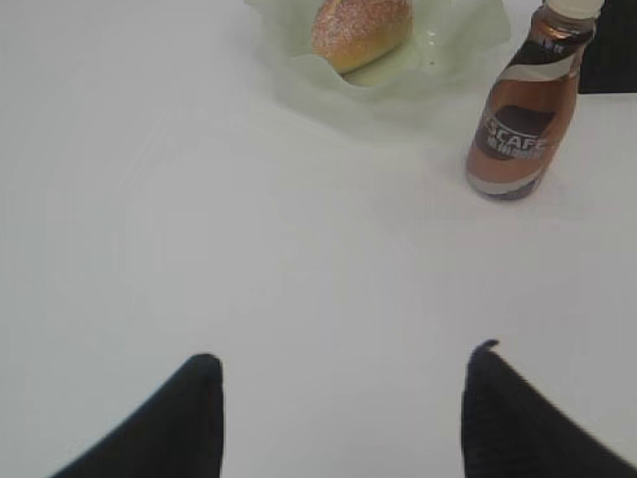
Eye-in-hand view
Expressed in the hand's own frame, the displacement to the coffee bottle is 122 mm to the right, 3 mm up and 307 mm forward.
